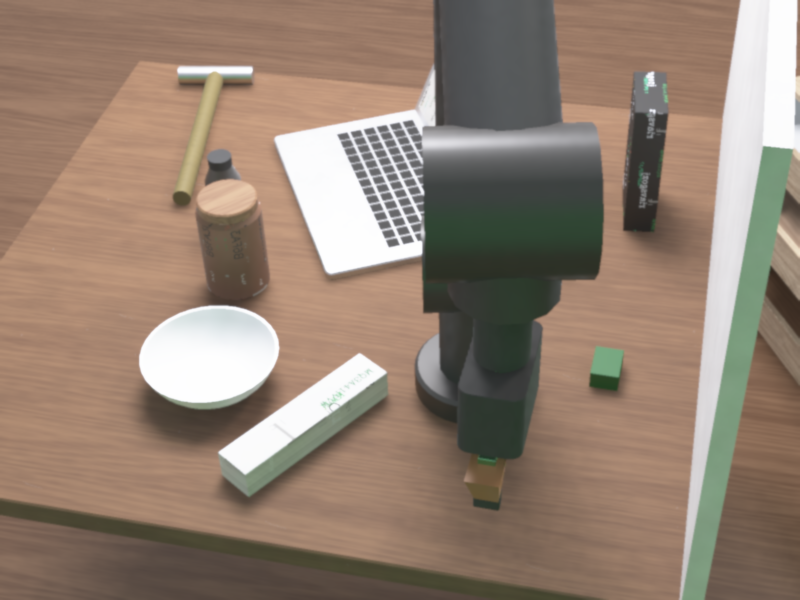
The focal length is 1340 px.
distance from the hammer near (204, 118) to the block near (606, 368) is roughly 2.4 ft
For the bowl near (209, 356) versus the hammer near (204, 118), the deeper object is the hammer.
Seen from the camera, the box near (645, 150) lies at a depth of 5.3 ft.
The surface at (463, 460) is at a depth of 4.7 ft.
For the surface at (521, 361) versus the block near (606, 368), closer to the camera is the surface at (521, 361).
